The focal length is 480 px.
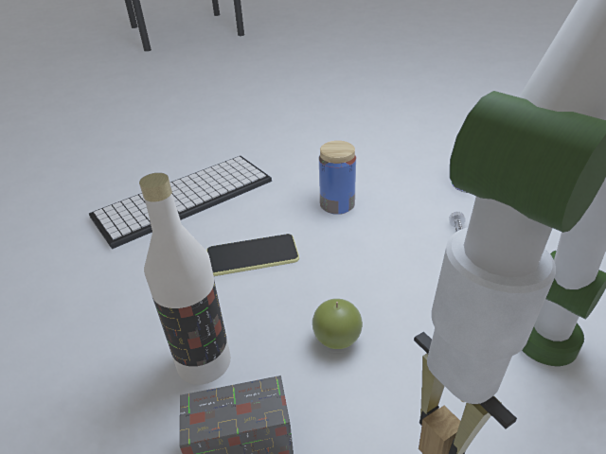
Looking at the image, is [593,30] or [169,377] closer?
[593,30]

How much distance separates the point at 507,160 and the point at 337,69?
55.95 inches

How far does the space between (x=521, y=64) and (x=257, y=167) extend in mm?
1021

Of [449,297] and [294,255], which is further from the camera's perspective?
[294,255]

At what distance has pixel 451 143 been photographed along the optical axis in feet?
3.77

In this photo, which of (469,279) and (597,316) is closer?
(469,279)

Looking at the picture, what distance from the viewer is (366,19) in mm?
2065

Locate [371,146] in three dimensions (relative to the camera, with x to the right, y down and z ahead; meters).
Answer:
(0.166, -0.196, 1.154)

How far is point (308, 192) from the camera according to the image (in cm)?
100.5

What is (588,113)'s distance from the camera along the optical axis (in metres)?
0.25

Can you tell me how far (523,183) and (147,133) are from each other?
116.5cm

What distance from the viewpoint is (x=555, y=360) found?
630 mm

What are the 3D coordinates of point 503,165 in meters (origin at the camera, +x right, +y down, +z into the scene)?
(0.107, -0.033, 0.255)

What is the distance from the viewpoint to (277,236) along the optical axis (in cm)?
87.7

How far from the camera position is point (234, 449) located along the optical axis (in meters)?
0.52

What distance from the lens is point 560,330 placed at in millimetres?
619

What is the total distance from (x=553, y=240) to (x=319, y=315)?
0.47 meters

